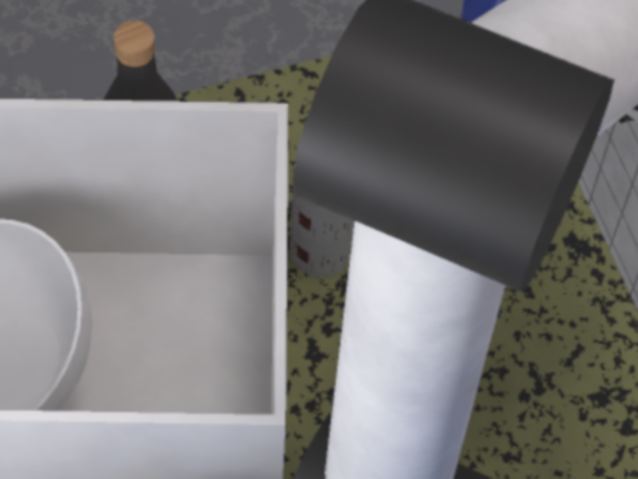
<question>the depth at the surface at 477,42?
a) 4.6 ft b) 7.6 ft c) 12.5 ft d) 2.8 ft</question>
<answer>d</answer>
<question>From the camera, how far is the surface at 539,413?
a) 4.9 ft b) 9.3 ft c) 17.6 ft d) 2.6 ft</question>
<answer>a</answer>
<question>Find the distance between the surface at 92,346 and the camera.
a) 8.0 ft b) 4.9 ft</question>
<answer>b</answer>
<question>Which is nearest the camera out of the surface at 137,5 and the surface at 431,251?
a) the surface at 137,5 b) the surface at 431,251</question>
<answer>b</answer>
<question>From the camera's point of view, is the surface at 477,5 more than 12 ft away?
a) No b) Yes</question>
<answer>a</answer>
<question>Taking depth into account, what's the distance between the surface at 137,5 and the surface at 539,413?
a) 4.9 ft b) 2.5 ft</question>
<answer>a</answer>
